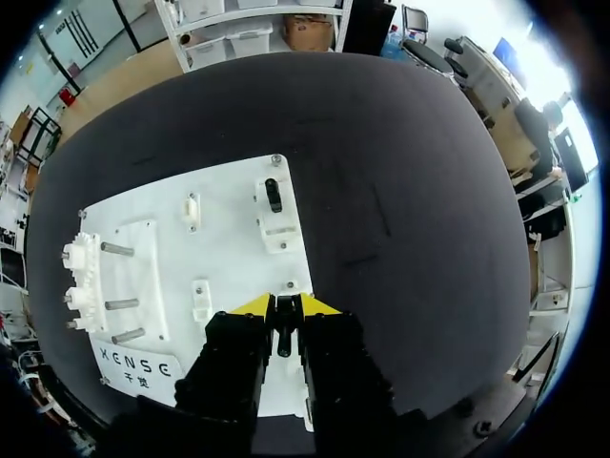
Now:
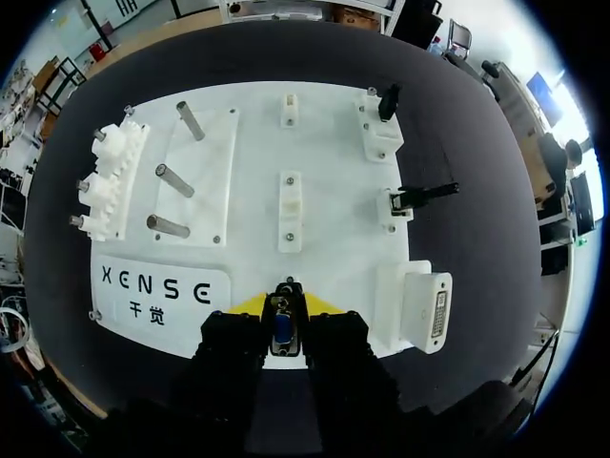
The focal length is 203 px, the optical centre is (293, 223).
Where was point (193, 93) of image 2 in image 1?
[122, 198]
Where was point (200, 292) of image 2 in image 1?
[163, 369]
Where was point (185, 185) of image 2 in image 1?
[130, 302]
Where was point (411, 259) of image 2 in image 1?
hidden
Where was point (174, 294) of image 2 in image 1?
[149, 369]
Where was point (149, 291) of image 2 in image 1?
[133, 366]
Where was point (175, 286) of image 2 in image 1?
[148, 364]
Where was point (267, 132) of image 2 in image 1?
[178, 240]
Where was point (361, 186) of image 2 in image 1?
[263, 283]
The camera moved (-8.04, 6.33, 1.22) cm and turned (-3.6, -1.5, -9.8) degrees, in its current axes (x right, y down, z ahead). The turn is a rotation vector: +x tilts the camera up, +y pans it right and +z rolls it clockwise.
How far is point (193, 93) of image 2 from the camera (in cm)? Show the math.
Same point in image 1: (122, 198)
Lens distortion: too large to triangulate
Estimated depth: about 16.1 cm
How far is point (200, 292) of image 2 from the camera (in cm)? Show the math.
Same point in image 1: (163, 369)
Lens distortion: too large to triangulate
Estimated depth: about 12.7 cm
